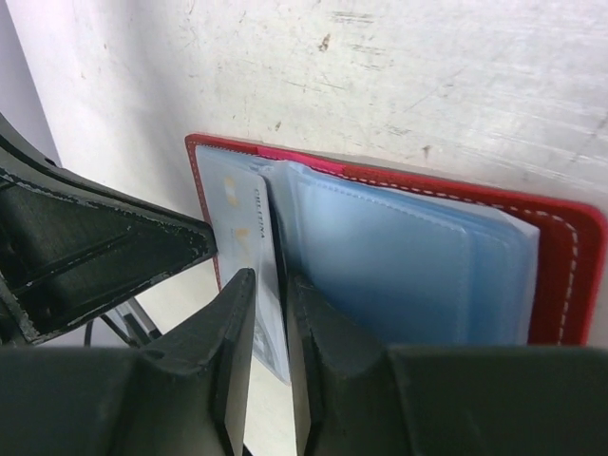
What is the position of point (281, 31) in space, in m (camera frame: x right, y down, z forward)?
(-0.006, -0.055, 0.116)

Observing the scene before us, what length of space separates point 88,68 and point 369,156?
248mm

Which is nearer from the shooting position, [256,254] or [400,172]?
[400,172]

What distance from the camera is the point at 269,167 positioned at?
5.42 inches

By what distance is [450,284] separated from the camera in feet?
0.310

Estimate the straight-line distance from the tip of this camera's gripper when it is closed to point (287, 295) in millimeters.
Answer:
9

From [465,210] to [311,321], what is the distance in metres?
0.041

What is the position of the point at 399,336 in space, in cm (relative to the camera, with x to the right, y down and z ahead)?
(2.6, 3.0, 11.4)

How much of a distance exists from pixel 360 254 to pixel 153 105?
0.147 metres

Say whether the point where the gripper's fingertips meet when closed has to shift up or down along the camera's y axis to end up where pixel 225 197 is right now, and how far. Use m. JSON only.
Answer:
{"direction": "up", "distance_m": 0.031}

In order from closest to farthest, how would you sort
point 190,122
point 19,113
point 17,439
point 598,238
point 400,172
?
point 17,439 → point 598,238 → point 400,172 → point 190,122 → point 19,113

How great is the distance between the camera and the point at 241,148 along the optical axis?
0.152 metres

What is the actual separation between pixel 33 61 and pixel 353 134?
0.447 m

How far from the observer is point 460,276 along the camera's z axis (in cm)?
9.2

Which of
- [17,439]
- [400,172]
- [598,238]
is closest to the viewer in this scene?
[17,439]

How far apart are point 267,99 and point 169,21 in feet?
0.218

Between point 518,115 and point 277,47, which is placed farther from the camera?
point 277,47

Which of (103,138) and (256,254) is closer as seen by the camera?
(256,254)

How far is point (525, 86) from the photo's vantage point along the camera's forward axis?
0.074 meters

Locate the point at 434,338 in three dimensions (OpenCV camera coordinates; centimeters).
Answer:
(3.2, 2.7, 10.4)

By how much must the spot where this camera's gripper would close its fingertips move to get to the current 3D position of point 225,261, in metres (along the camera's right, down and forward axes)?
(-0.024, -0.003, 0.039)

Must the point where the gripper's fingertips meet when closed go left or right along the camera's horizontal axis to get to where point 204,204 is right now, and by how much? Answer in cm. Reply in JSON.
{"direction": "left", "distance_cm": 3.4}

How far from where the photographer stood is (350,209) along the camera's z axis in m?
0.113

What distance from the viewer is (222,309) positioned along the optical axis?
10.1 cm

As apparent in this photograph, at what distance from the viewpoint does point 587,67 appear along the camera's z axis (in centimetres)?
6.7

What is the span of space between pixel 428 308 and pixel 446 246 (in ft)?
0.059

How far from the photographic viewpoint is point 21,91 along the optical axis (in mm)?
475
